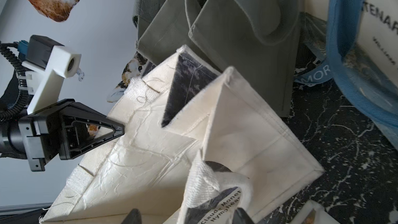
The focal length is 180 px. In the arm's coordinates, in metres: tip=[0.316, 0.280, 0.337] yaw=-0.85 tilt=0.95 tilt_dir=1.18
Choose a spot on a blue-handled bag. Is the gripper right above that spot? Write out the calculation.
Blue-handled bag: pixel (393, 24)
Going straight down, the gripper lands at: (273, 196)
Gap right in the picture ≈ 0.158 m
Gap up in the picture ≈ 0.158 m
Picture right, in the arm's axes = (cos(yaw), sin(yaw)) = (cos(-0.85), sin(-0.85)) = (0.660, -0.751)
Picture up, in the arm's axes = (-sin(yaw), cos(yaw)) = (0.751, 0.660)
Move = gap right * picture right + gap up * picture up = 0.158 * (0.660, -0.751) + 0.158 * (0.751, 0.660) = (0.223, -0.014) m
Goal = tip + move = (0.316, 0.280) + (0.223, -0.014) = (0.539, 0.266) m
Distance to move = sqrt(0.223^2 + (-0.014)^2) = 0.223 m
Lined up (within 0.02 m)? 0.223 >= 0.02, so no
